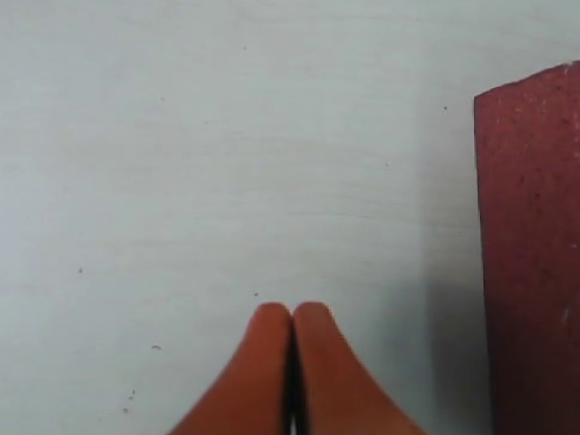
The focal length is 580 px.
Q1. Say the depth of the surface at (182, 238). Report lengths in mm. No need to be exact.
A1. 180 millimetres

Q2. Say the depth of the surface at (7, 316). Report lengths in mm. No need to be exact.
A2. 172 millimetres

Q3. Say the depth of the surface at (192, 53). Report lengths in mm. No need to be exact.
A3. 181 millimetres

Q4. Say the depth of the surface at (341, 222). Report lengths in mm. No need to be exact.
A4. 189 millimetres

Q5. Say the depth of the surface at (412, 289). Report lengths in mm. No need to be exact.
A5. 192 millimetres

